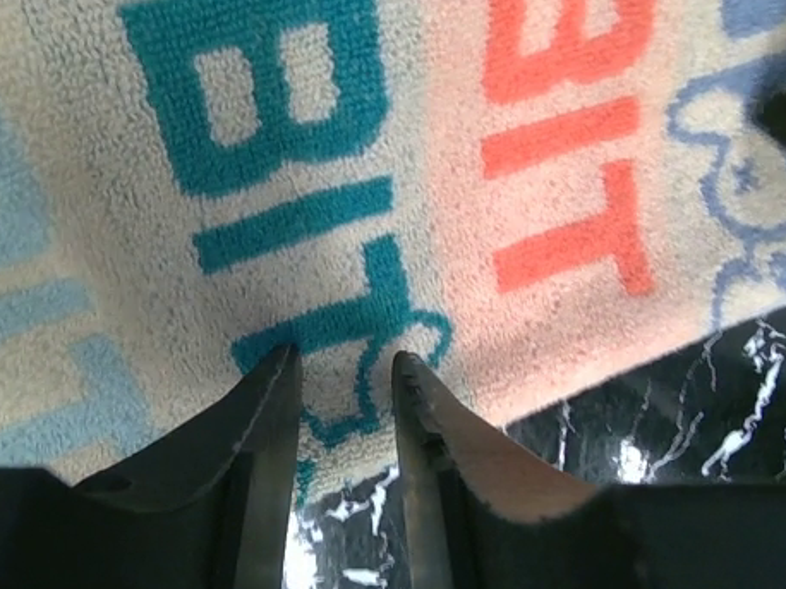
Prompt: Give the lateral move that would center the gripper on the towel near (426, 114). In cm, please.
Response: 1.6 centimetres to the right

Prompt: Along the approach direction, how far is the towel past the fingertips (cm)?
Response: 2.7 centimetres

